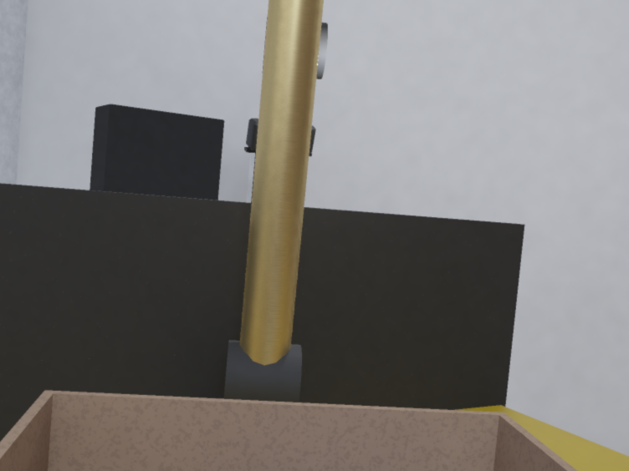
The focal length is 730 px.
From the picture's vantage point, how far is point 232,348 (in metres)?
0.948

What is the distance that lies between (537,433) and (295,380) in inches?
19.02

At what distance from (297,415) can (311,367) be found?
662mm

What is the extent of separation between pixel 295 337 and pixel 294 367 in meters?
0.168

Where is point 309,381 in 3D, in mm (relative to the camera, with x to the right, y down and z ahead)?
(-7, 225, 1127)

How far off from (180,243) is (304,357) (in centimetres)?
27.0

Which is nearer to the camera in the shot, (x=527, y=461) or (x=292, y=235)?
(x=527, y=461)

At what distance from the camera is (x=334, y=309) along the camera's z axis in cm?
113.8

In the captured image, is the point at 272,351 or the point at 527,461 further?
the point at 272,351

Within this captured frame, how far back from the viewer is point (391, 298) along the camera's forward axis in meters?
1.192

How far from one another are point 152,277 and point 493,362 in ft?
2.174

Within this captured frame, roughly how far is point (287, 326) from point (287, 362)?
4.6 centimetres

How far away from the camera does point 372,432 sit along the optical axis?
478mm

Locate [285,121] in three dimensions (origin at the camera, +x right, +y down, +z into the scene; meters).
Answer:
(-0.035, -0.139, 0.890)

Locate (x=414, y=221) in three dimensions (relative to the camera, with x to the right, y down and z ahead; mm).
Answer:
(164, -23, 1202)

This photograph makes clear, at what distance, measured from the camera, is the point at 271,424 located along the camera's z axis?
469 millimetres

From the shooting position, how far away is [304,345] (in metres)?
1.117

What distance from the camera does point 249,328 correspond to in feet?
3.073

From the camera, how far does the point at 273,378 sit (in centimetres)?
93.2

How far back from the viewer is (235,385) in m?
0.927
